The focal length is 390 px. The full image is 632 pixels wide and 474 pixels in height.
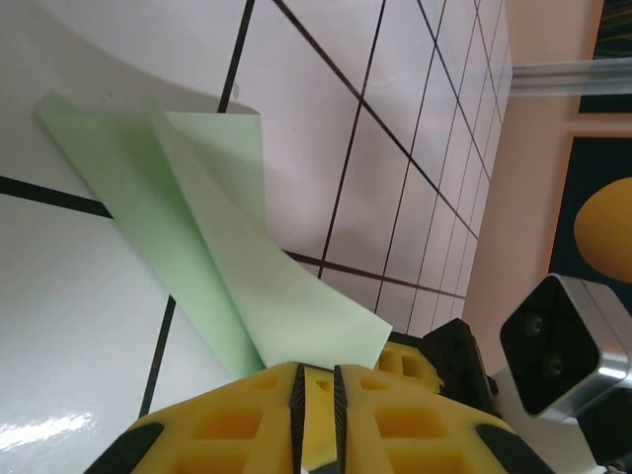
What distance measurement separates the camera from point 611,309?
0.140 meters

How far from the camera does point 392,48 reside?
25.5cm

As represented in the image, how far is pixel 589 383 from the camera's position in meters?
0.126

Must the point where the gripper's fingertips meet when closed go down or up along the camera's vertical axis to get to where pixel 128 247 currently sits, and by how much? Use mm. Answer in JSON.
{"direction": "up", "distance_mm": 32}

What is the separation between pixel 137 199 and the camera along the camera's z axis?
0.122 meters

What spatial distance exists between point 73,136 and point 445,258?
446 millimetres

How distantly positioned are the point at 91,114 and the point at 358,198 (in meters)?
0.171

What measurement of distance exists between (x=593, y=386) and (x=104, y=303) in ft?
0.518

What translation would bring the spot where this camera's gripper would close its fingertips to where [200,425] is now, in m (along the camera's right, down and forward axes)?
(-0.022, -0.001, -0.025)

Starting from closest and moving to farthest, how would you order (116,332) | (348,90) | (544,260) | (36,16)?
1. (36,16)
2. (116,332)
3. (348,90)
4. (544,260)

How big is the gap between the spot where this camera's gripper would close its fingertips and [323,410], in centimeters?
5.3

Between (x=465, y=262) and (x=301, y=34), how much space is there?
0.497 m

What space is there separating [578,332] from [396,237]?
0.634 feet

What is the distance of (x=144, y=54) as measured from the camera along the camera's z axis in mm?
115

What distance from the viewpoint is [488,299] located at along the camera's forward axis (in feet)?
2.264

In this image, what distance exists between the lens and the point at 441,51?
0.340m

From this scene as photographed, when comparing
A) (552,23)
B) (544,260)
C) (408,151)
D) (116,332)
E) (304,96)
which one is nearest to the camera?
(116,332)

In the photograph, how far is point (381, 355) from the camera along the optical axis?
167 mm

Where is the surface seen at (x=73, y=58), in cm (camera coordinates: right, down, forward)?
(-6.2, -4.7, 10.0)

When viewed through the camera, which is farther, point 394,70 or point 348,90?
point 394,70

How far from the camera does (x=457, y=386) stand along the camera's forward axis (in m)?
0.174

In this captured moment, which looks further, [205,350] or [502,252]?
[502,252]

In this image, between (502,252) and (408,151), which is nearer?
(408,151)

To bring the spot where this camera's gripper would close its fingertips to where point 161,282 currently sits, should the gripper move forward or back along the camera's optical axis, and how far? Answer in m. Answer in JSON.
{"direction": "forward", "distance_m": 0.041}

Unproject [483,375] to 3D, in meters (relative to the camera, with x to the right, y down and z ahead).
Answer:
(0.076, 0.061, 0.174)

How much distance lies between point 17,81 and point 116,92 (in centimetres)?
2.4

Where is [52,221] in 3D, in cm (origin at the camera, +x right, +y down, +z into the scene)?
(-6.9, -0.5, 10.2)
